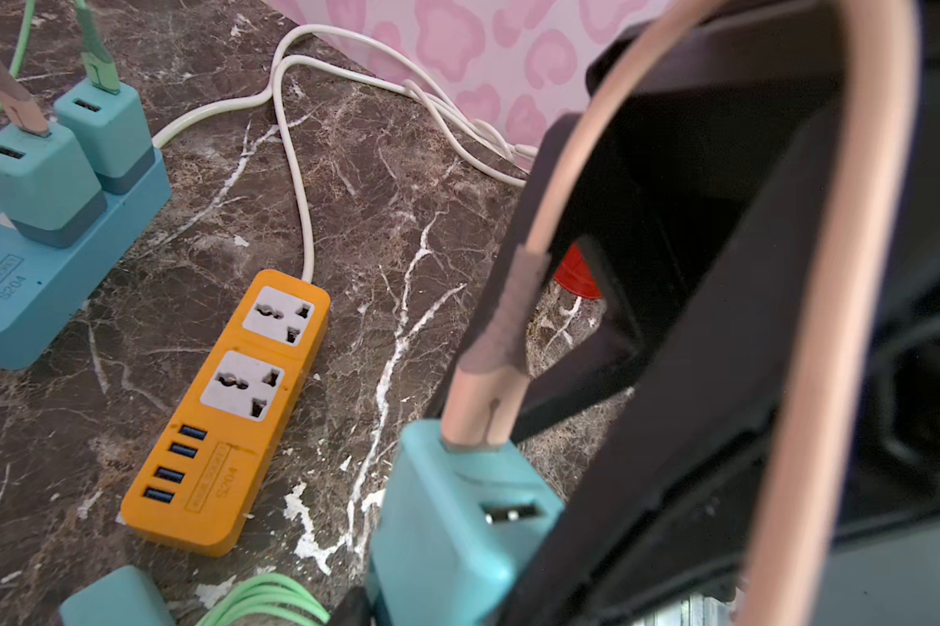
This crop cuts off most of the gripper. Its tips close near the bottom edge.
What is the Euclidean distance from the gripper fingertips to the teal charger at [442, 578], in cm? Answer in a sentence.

The gap between the jaw tips and the teal charger at [442, 578] is about 3 cm.

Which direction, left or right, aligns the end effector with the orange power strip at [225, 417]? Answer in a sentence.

To center on the orange power strip at [225, 417], the arm must translate left.

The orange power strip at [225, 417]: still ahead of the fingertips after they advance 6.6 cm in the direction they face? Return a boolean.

true

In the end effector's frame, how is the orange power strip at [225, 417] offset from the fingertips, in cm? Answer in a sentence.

In the end effector's own frame, reaching the orange power strip at [225, 417] takes a move of 13 cm to the left, 4 cm down and 13 cm forward.

